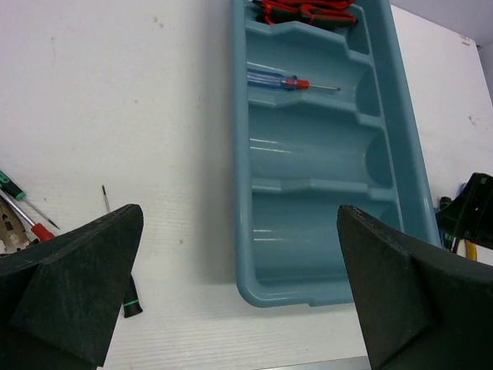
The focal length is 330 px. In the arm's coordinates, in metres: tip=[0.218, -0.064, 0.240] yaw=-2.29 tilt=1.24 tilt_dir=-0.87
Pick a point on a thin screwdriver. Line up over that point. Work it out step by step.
Thin screwdriver: at (39, 230)
Going straight down, the gripper lands at: (160, 253)
Offset right in the picture ≈ -0.121 m
Offset up in the picture ≈ 0.017 m
Picture right, in the arm's axes = (cos(yaw), sin(yaw)) = (cos(-2.29), sin(-2.29)) = (-0.659, -0.752)
Picture up, in the arm's axes = (-sin(yaw), cos(yaw)) = (0.752, -0.659)
Move = offset right × picture right + offset up × picture up = -0.121 × (-0.659, -0.752) + 0.017 × (0.752, -0.659) = (0.093, 0.080) m
Goal = tip + move = (0.218, -0.064) + (0.093, 0.080) = (0.311, 0.016) m
Distance to move = √(0.093² + 0.080²) = 0.123 m
Lined up before the move (within 0.02 m)? 0.123 ≥ 0.02, so no
